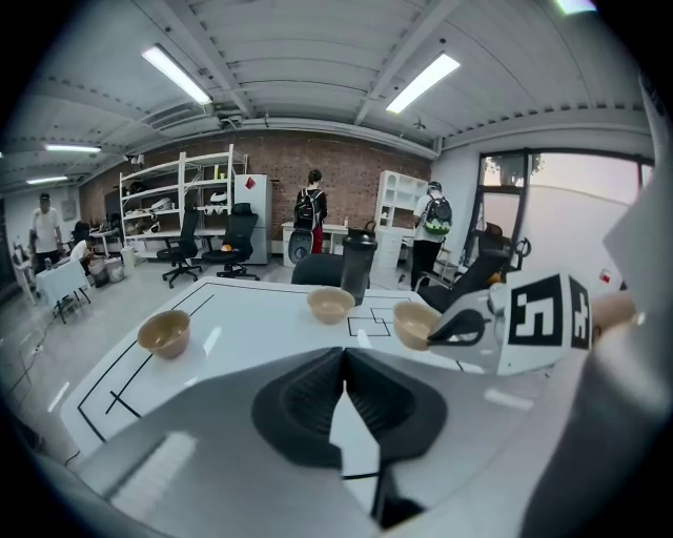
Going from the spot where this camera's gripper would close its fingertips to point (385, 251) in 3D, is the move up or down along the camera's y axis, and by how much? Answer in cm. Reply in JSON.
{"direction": "up", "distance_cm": 35.4}

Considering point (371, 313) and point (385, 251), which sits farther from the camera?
point (385, 251)

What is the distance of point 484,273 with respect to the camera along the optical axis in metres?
0.919

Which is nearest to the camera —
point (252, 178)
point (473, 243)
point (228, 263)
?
point (228, 263)

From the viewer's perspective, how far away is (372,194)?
10.023ft

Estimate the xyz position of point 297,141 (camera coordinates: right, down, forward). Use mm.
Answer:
(-830, -2362, 2436)

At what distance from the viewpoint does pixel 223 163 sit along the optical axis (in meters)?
2.181

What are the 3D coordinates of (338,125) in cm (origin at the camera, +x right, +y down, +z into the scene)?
(-6.2, -238.7, 212.8)

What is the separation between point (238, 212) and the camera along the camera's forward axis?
6.670ft

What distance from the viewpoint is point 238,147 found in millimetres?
2246

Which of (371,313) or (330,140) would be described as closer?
(371,313)

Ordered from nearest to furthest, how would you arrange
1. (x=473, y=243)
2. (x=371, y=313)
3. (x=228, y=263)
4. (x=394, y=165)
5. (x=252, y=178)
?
(x=371, y=313) < (x=228, y=263) < (x=252, y=178) < (x=473, y=243) < (x=394, y=165)

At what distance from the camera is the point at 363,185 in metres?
2.956

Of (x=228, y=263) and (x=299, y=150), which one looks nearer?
(x=228, y=263)

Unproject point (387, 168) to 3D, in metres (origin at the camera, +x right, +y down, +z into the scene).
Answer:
(0.941, -2.052, 2.896)

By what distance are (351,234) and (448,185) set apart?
346.2 cm

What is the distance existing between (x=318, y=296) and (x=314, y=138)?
10.774 feet

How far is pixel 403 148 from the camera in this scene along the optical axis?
2635 millimetres

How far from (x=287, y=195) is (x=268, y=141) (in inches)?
44.53

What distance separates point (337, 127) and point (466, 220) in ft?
9.190

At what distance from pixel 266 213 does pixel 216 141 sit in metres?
1.983

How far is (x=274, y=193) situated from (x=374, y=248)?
302.3 centimetres

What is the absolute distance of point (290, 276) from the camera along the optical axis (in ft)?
7.823

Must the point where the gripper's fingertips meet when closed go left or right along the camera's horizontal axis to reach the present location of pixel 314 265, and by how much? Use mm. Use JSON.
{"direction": "left", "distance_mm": 160}

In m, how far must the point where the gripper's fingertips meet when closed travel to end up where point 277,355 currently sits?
0.227

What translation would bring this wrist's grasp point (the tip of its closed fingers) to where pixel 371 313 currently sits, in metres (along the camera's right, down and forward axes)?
(0.074, 0.072, 0.310)

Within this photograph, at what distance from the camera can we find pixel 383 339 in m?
0.329
